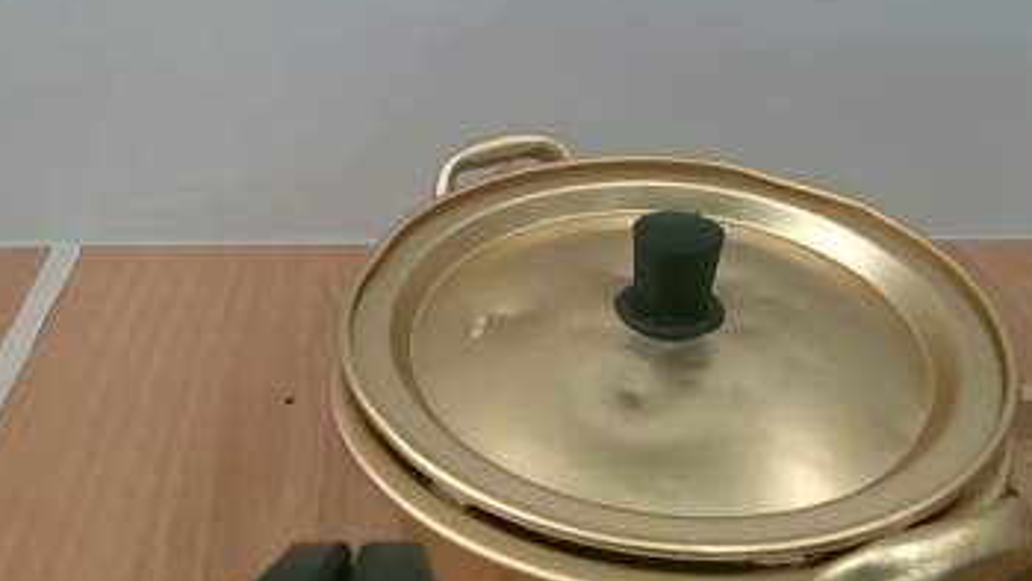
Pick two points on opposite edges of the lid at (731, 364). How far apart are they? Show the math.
Physical size: about 16.6 cm
Edge pixels: (346, 322), (1014, 396)
Size in pixels = sqrt((1014 - 346)^2 + (396 - 322)^2) = 672 px
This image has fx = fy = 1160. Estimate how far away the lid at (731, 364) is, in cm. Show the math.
Distance = focal length * physical size / size in pixels = 1160 * 16.6 / 672 = 28.7 cm
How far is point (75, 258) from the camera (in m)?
0.484
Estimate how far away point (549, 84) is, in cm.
46.5
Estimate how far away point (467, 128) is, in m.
0.474
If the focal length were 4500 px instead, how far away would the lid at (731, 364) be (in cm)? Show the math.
Distance = focal length * physical size / size in pixels = 4500 * 16.6 / 672 = 111.2 cm
